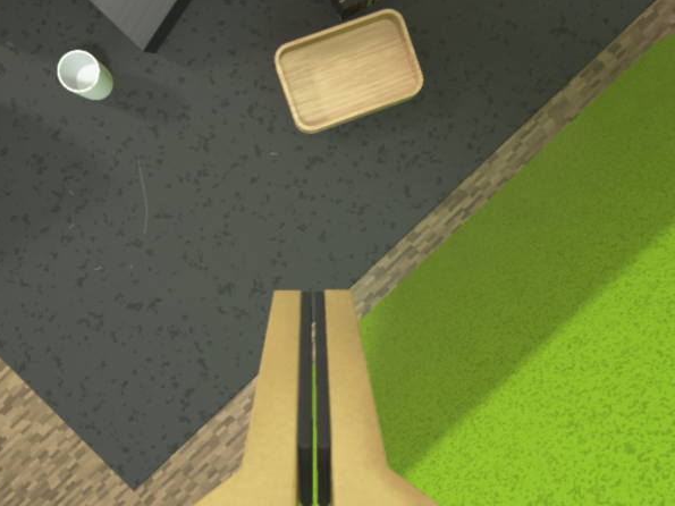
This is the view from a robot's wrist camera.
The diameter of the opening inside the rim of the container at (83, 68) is 0.029 metres.
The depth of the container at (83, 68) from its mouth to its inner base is 0.025 metres.
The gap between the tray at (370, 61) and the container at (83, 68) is 0.133 metres.
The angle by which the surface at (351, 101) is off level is 0 deg.
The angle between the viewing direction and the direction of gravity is 6 deg.
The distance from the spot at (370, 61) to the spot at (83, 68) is 0.234 metres.
